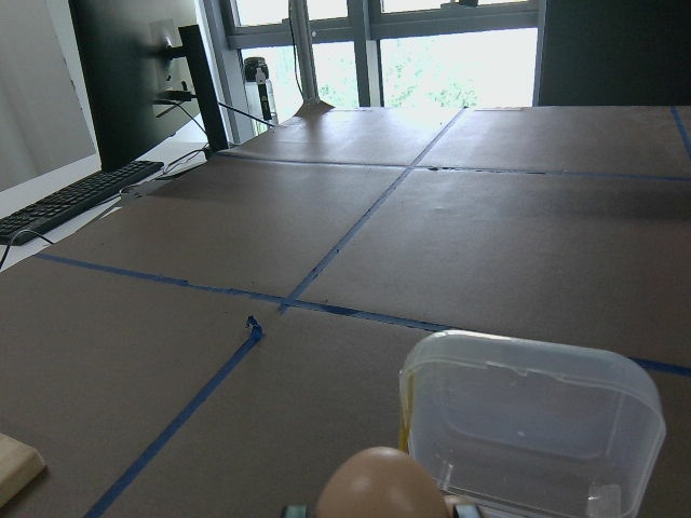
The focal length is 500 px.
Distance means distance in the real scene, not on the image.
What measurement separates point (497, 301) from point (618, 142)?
51.6cm

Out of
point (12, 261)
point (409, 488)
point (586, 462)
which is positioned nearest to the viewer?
point (409, 488)

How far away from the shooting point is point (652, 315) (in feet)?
1.40

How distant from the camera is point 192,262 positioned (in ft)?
1.99

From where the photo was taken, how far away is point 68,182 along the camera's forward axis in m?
1.21

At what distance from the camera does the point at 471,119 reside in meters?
1.03

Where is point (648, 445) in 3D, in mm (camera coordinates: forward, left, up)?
(195, -118, -72)

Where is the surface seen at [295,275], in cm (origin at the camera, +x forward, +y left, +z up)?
(55.1, 5.6, -1.5)

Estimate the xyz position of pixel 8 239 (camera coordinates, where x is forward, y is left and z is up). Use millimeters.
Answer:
(926, 625, 42)

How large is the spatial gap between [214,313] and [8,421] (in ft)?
0.62

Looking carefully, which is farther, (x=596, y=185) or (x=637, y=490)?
(x=596, y=185)

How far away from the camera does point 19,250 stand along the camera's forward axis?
89.8 cm

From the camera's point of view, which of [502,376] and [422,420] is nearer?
[502,376]

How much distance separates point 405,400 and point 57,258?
1.960ft

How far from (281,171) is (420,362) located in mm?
712

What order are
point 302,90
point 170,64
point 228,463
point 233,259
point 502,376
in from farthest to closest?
point 302,90, point 170,64, point 233,259, point 228,463, point 502,376

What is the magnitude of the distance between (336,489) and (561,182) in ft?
2.13

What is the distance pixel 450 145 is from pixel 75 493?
2.523 ft

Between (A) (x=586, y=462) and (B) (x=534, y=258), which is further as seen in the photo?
(B) (x=534, y=258)

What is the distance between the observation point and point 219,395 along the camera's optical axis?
15.72 inches

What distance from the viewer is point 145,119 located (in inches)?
37.24

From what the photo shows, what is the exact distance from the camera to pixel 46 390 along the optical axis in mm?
427

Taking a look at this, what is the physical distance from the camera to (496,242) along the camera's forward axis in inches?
22.39
